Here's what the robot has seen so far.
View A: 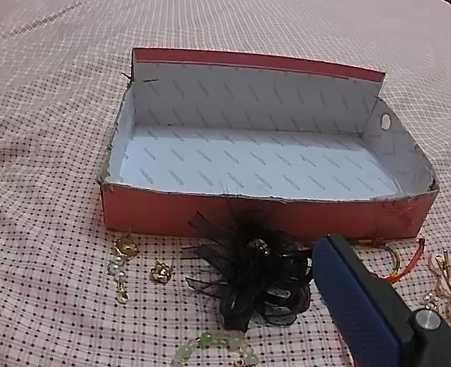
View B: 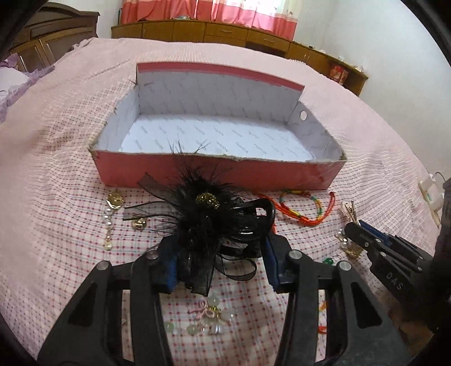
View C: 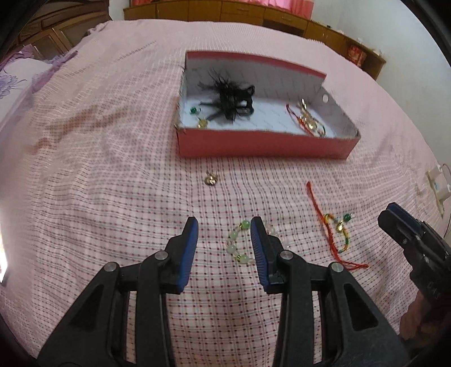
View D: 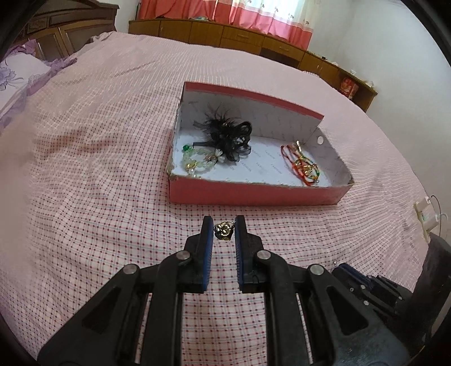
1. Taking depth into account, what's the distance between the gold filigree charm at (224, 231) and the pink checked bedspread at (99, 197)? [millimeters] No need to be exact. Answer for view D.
approx 146 millimeters
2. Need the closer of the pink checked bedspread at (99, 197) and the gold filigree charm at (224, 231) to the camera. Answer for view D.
The gold filigree charm is in front.
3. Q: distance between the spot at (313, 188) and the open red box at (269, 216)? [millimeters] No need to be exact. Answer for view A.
Around 96 millimeters.
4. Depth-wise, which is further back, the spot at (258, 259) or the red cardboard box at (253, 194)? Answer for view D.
My answer is the red cardboard box at (253, 194).
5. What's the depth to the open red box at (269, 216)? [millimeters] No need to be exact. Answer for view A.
Somewhere near 246 millimeters.
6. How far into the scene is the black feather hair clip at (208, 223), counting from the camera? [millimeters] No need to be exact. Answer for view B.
Depth: 99 millimeters.
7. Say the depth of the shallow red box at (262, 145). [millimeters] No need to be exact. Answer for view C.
Its depth is about 190 millimeters.
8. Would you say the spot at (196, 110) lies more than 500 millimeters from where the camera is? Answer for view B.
No
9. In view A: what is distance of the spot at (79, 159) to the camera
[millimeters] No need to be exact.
Estimated at 309 millimeters.
